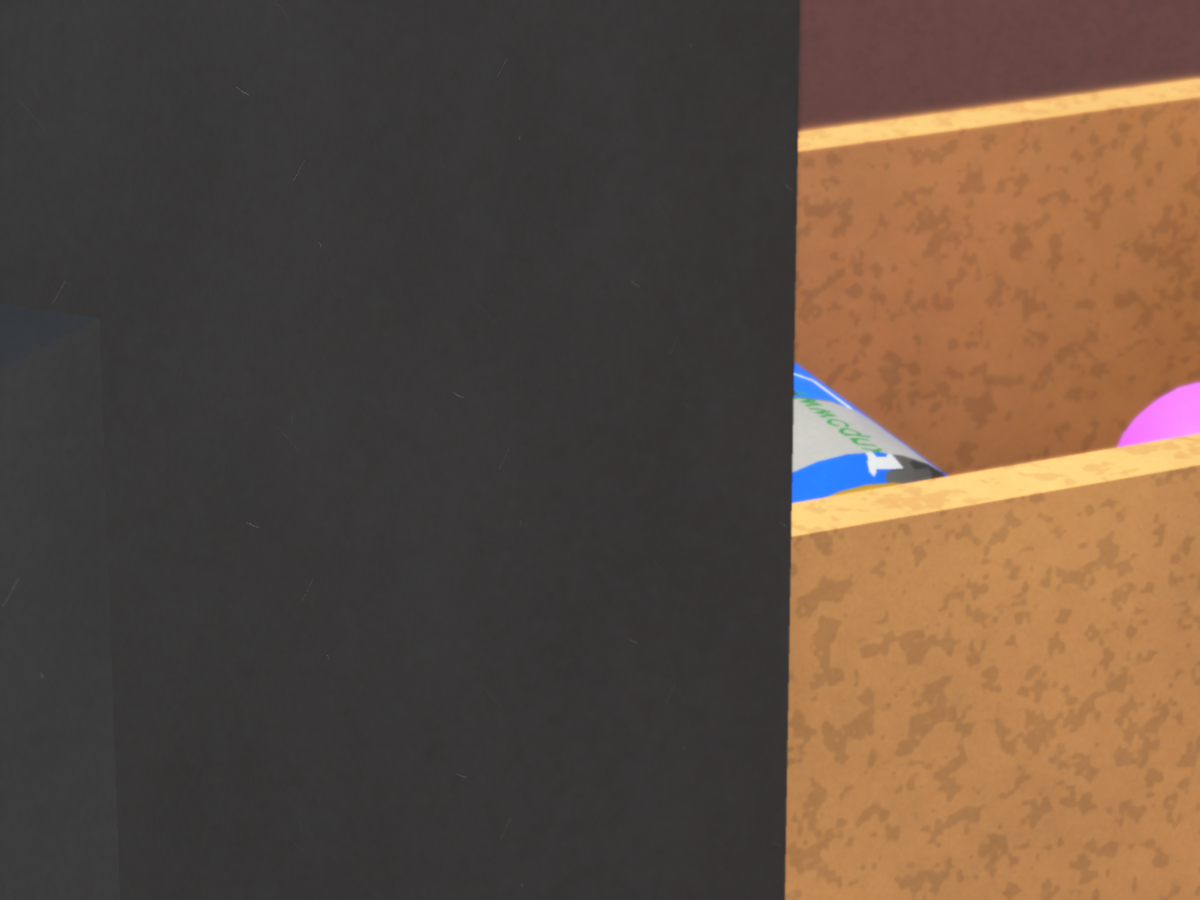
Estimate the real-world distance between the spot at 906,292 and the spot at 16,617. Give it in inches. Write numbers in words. twenty inches
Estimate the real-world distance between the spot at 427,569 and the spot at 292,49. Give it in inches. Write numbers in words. three inches
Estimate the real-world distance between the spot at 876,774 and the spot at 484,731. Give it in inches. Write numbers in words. five inches
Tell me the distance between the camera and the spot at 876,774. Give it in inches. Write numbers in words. twenty-eight inches
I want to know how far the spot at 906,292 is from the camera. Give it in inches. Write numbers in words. thirty-six inches
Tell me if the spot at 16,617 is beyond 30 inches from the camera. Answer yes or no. no
